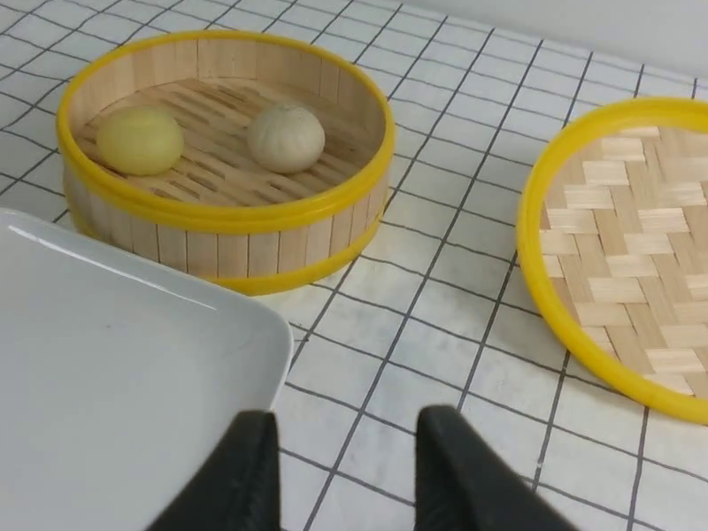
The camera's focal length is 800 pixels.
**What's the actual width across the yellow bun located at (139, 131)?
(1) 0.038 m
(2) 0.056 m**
2

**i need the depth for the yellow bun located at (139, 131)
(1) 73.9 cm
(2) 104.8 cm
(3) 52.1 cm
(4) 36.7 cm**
3

